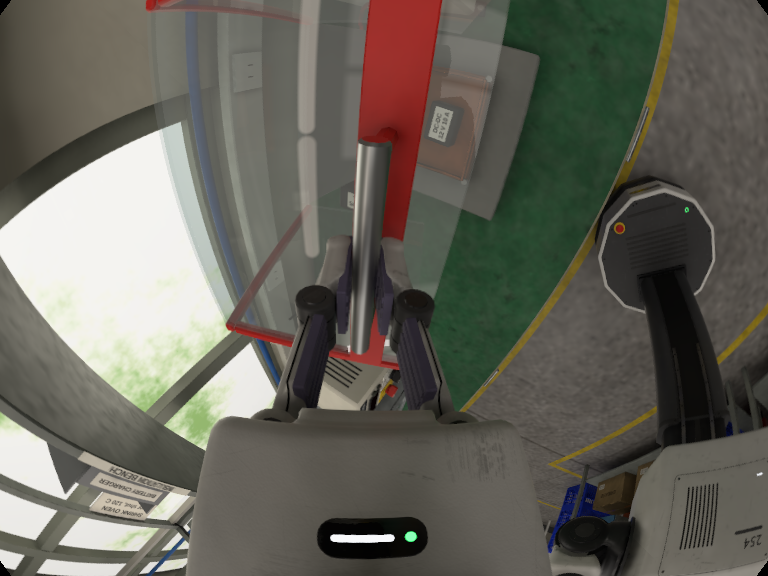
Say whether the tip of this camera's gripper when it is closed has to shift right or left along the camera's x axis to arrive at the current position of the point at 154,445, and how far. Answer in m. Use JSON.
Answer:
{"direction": "left", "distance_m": 0.478}

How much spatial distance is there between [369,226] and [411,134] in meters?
0.052

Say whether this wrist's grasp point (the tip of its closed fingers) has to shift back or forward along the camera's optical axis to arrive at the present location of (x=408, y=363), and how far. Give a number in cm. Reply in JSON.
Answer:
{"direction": "back", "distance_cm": 4.3}

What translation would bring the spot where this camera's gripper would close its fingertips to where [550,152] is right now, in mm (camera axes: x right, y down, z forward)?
(294, -225, 254)

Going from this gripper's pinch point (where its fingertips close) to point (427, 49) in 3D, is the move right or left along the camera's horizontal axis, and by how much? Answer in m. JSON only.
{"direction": "right", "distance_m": 0.028}

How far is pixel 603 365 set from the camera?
1397 mm

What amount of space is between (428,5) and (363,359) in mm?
264

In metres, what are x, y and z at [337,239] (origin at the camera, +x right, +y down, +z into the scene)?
(-0.022, -0.023, 0.132)

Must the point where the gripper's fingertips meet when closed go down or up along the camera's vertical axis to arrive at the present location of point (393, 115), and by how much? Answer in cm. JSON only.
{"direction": "up", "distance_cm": 7.1}

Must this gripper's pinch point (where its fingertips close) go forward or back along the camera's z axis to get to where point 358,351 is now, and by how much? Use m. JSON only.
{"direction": "forward", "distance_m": 0.034}

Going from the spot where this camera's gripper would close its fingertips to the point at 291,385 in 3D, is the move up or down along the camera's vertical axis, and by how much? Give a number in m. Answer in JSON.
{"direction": "down", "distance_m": 0.035}

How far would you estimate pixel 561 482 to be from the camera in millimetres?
2447

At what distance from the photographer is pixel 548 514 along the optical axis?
3.281m

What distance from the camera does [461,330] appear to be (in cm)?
76.1

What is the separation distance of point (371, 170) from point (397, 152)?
1.75 inches

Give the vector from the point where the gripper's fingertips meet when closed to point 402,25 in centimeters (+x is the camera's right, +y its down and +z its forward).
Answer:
(1.7, -10.2, -5.4)

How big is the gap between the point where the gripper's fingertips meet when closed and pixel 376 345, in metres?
0.119

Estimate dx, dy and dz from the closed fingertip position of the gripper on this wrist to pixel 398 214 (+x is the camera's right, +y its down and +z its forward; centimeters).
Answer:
(1.7, -3.3, 1.4)

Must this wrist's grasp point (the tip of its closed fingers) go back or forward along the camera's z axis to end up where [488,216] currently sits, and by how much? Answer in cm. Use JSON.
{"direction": "forward", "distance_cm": 36.5}

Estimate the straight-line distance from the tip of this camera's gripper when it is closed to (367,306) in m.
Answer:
0.017
